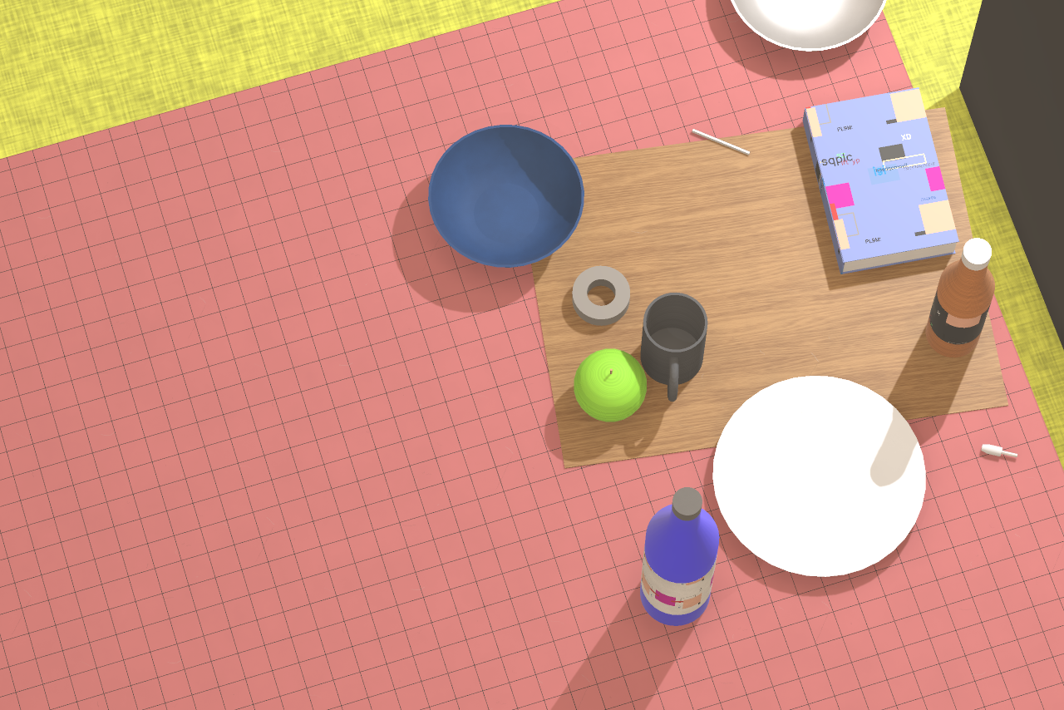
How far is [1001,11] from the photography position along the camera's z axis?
4465 mm

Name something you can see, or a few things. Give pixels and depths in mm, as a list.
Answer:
- book (879, 180): 4017 mm
- plug (996, 451): 3929 mm

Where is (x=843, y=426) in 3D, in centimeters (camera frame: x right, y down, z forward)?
(34.2, 7.9, 394.2)

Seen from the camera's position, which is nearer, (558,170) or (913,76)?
(558,170)

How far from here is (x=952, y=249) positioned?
4.01 meters

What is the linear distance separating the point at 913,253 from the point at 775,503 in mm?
331

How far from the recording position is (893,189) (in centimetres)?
401.4

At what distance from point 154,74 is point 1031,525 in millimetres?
1470

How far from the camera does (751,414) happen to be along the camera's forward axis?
12.914 feet

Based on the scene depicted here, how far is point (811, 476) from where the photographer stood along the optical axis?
3.92 m

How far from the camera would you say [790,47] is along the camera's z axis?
4.07 m

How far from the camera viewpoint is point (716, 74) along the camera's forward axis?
4.11 m

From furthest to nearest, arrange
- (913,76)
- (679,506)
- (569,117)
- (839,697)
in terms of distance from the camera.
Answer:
(913,76), (569,117), (839,697), (679,506)

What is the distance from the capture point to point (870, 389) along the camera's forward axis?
396.3cm

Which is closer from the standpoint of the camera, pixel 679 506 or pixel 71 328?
pixel 679 506

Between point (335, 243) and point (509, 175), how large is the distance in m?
0.21

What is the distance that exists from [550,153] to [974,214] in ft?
2.90

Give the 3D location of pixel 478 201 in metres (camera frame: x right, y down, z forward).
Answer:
(-0.060, -0.172, 4.039)
